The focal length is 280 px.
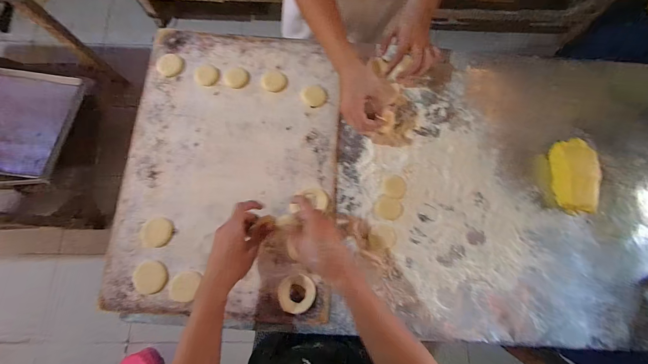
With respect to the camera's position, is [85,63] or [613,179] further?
[85,63]

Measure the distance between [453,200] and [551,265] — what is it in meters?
0.233

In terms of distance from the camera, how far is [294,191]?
0.582 meters

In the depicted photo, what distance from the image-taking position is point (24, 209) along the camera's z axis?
1299 millimetres

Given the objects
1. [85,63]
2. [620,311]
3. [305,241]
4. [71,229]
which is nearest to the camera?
[305,241]

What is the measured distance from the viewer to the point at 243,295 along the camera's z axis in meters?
0.533

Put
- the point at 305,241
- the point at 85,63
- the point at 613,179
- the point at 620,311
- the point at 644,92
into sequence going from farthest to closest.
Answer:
the point at 85,63 > the point at 644,92 > the point at 613,179 > the point at 620,311 > the point at 305,241

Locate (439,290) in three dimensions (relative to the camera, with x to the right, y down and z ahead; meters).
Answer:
(0.225, 0.212, 0.552)

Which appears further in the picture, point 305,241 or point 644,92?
point 644,92

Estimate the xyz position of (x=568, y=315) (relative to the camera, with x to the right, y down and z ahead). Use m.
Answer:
(0.477, 0.260, 0.552)

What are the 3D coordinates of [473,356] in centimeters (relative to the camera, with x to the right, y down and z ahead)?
(69.2, 81.0, 130.8)

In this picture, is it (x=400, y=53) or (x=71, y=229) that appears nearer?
(x=400, y=53)

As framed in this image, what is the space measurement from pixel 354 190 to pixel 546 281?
42.6 centimetres

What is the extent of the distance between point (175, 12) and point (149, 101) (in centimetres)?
156.7

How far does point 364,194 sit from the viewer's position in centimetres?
59.1

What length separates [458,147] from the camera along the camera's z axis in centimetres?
62.0

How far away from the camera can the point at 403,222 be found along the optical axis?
585 mm

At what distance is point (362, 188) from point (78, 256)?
1.745 m

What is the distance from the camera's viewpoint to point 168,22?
5.846ft

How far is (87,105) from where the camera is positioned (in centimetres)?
141.8

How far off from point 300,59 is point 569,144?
621 mm

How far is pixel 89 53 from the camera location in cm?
133.5

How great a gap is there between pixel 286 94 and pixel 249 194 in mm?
234
